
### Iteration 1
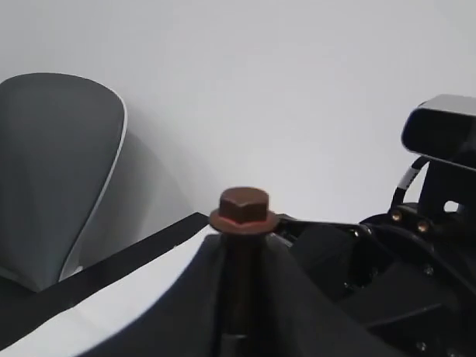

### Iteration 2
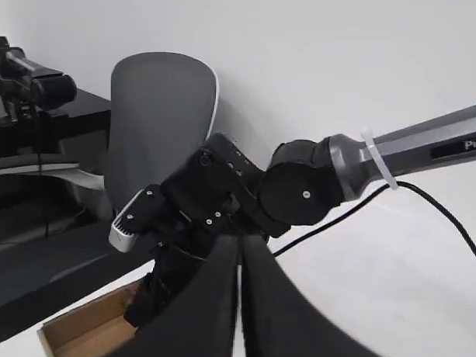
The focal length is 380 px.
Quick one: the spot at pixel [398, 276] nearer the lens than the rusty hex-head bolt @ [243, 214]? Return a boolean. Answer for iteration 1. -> False

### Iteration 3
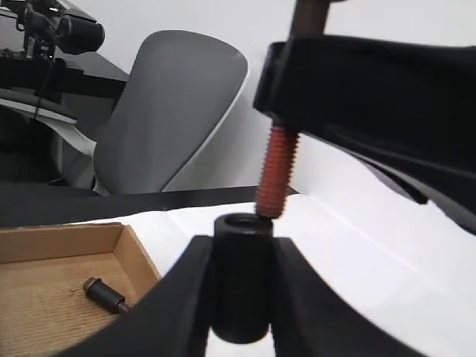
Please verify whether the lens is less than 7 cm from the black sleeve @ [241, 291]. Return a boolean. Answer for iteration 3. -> False
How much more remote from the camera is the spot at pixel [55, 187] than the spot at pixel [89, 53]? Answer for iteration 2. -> About 63 cm.

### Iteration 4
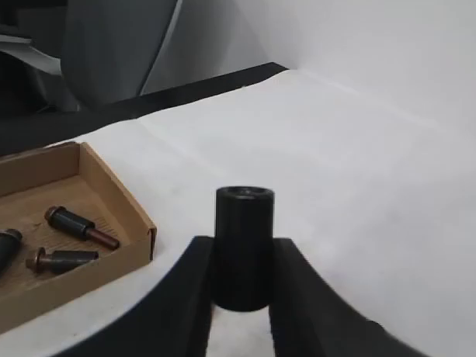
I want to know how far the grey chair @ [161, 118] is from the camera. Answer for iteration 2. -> About 97 cm.
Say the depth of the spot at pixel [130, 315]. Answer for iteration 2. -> About 43 cm.
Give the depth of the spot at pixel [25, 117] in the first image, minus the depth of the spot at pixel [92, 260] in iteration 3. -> 45 cm.
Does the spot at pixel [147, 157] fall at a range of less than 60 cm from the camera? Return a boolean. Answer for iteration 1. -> False
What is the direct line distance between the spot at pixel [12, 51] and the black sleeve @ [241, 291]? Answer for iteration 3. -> About 125 cm.
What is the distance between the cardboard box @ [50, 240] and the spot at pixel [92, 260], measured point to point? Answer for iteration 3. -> About 5 cm.
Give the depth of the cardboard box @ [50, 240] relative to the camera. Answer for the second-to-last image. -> About 42 cm.
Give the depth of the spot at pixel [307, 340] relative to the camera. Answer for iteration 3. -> About 7 cm.
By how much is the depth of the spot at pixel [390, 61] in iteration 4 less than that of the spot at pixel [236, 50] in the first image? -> 11 cm.
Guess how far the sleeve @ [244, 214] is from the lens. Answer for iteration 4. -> About 10 cm.
